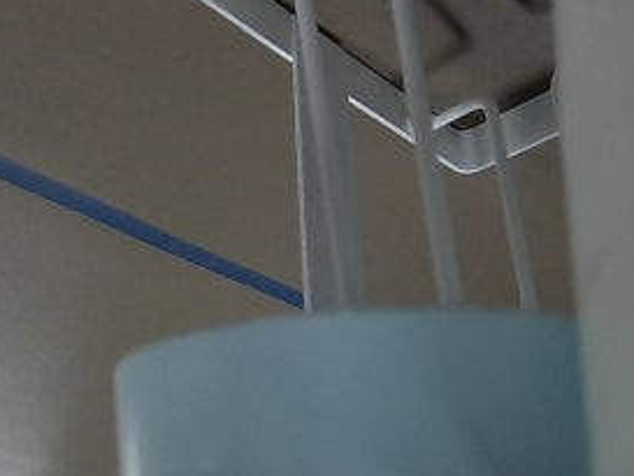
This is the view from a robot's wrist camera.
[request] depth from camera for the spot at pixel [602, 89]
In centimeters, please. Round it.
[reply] Roughly 10 centimeters from the viewpoint.
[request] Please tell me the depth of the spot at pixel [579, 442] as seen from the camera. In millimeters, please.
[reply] I'd estimate 104 millimeters.
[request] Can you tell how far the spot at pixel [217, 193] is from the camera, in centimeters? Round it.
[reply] Estimated at 33 centimeters.
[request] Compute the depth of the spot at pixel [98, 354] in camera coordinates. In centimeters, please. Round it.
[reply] It's roughly 44 centimeters from the lens.
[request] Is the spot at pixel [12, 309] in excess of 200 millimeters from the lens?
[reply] yes
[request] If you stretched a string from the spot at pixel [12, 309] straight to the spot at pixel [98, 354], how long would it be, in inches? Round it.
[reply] Roughly 2 inches in a straight line.
